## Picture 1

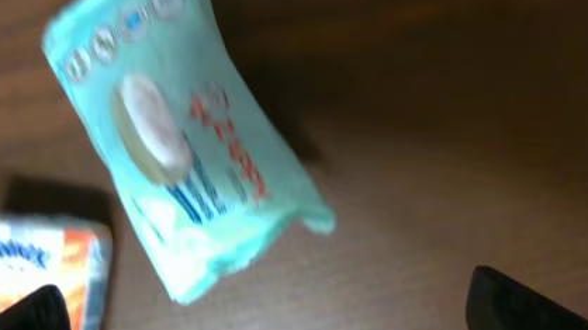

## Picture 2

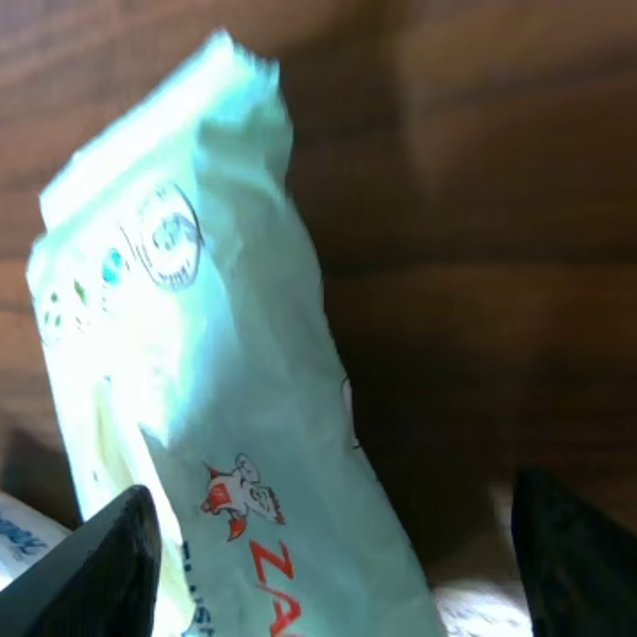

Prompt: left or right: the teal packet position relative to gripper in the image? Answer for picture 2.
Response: Left

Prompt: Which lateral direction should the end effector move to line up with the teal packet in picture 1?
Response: Left

